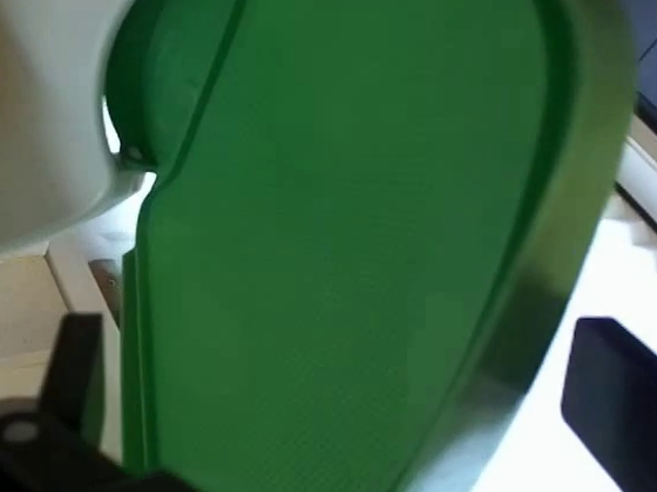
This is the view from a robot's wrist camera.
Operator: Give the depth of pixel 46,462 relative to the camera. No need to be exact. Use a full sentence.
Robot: Pixel 46,462 is at a depth of 10 centimetres.
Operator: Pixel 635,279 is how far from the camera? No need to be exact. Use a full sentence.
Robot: Pixel 635,279 lies at roughly 141 centimetres from the camera.
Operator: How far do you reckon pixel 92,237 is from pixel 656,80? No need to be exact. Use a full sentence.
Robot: The distance separating pixel 92,237 and pixel 656,80 is roughly 110 centimetres.
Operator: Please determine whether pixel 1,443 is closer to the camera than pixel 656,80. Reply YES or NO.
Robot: YES
